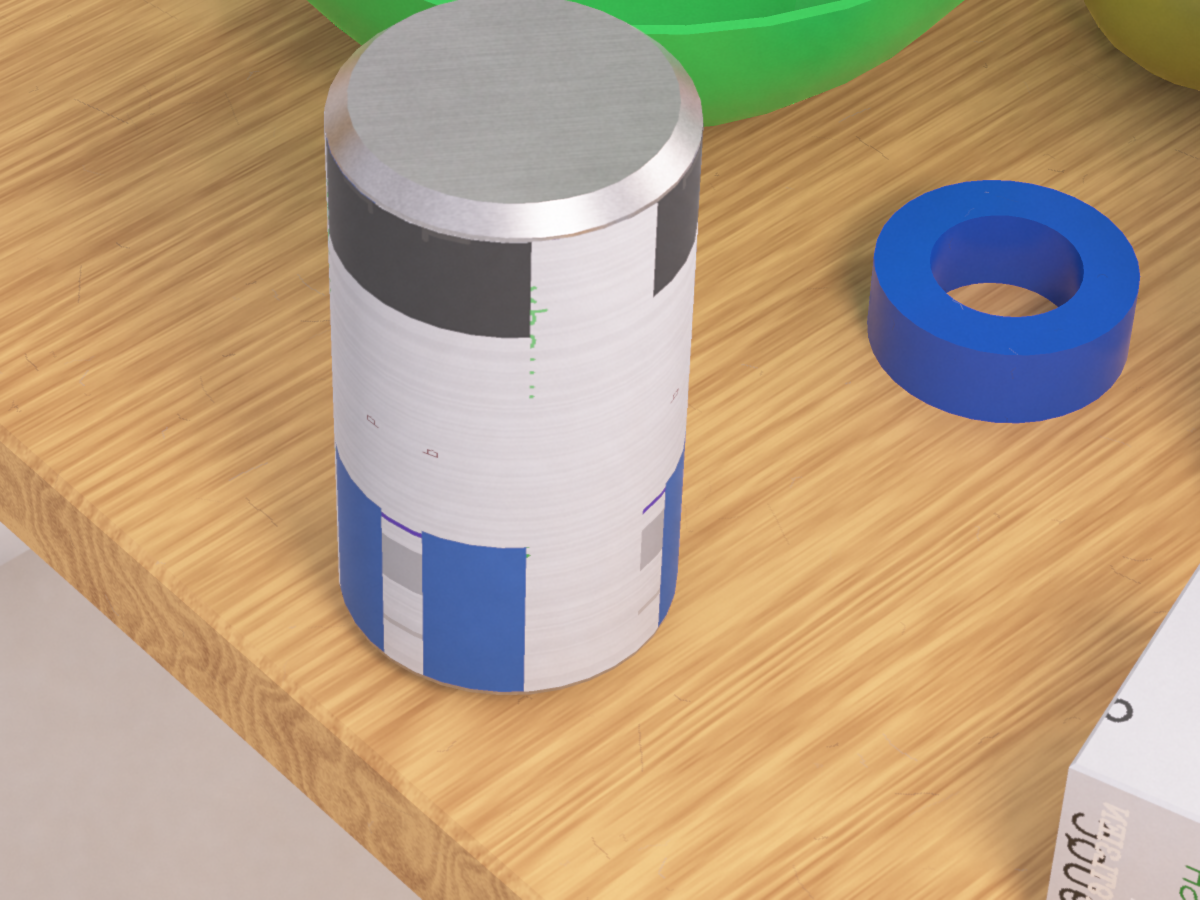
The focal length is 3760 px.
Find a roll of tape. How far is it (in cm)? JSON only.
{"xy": [997, 349], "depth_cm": 76.2}
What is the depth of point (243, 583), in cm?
73.5
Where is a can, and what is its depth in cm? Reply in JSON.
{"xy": [511, 338], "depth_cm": 64.7}
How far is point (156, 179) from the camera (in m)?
0.823
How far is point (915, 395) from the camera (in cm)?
77.8
